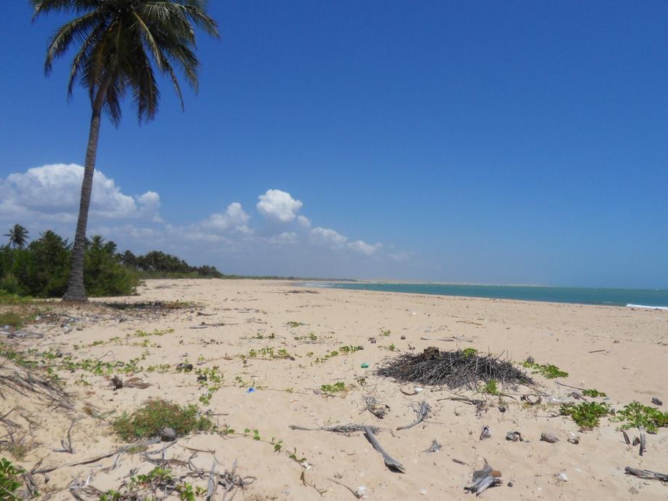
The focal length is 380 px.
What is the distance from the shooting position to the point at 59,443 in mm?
3552

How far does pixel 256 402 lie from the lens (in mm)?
4845

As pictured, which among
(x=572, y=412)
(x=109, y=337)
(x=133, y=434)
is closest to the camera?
(x=133, y=434)

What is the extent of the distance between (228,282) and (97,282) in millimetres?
27733

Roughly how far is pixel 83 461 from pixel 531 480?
4.01 meters

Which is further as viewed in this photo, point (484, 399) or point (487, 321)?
point (487, 321)

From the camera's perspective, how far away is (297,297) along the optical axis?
22.0 m

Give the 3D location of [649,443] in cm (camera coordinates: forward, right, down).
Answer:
(395, 343, 210)

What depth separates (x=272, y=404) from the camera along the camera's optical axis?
15.8ft

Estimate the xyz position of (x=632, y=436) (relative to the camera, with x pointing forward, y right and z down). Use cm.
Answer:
(413, 339, 211)

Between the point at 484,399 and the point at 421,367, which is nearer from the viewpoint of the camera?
the point at 484,399

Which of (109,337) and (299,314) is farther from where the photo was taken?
(299,314)

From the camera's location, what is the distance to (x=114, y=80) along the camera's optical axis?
48.5 feet

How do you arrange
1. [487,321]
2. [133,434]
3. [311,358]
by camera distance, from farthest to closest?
[487,321]
[311,358]
[133,434]

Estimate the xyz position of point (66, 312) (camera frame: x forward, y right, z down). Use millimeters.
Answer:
(10904, -7538, 1753)

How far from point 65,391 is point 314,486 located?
3.36 m

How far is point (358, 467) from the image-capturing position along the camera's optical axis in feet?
11.7

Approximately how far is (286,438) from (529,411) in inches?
120

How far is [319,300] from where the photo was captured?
2045 centimetres

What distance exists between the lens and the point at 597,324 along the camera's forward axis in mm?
13758

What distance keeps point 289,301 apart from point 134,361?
491 inches

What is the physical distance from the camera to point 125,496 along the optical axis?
2939mm

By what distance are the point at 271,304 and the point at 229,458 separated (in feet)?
43.6
